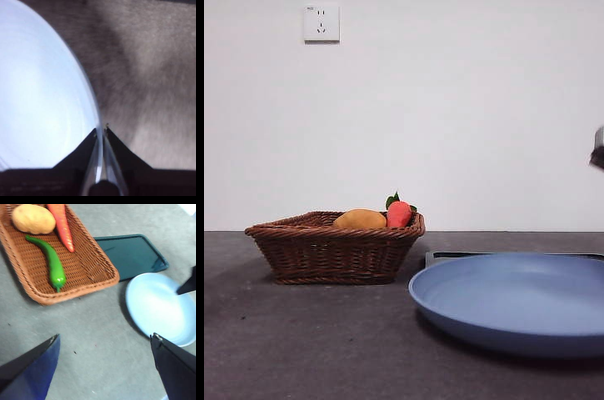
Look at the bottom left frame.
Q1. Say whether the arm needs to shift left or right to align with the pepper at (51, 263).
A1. left

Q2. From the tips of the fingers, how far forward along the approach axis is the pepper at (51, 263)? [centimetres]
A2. 26.7

